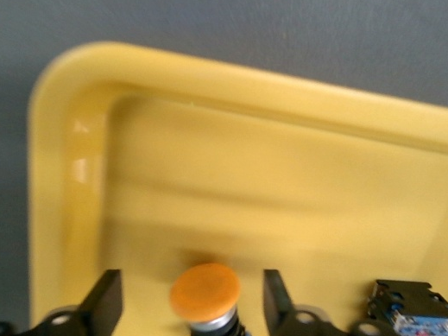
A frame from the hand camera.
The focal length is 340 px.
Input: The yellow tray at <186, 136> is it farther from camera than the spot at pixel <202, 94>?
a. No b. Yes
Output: b
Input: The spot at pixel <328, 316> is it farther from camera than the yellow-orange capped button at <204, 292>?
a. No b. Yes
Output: b
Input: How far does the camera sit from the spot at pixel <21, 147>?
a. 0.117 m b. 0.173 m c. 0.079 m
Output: b
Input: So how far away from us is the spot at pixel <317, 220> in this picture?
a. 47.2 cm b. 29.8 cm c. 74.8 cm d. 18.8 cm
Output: d
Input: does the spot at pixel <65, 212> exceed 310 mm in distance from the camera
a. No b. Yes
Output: a
